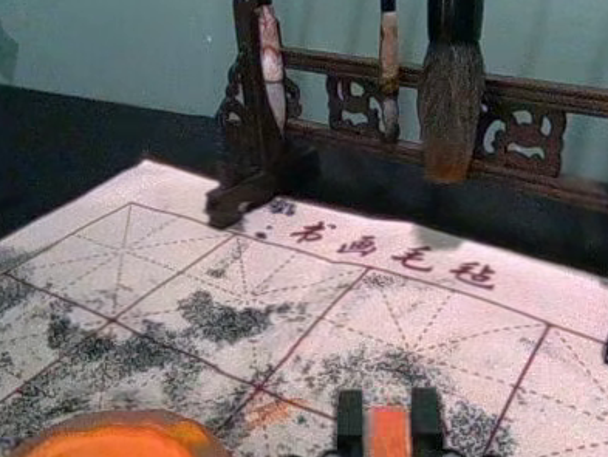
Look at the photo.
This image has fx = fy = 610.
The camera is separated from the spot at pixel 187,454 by 0.226 metres.
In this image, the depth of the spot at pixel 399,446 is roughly 0.148 metres.
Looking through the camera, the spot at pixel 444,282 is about 0.319 metres away.
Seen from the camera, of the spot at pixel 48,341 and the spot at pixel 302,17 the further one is the spot at pixel 302,17.
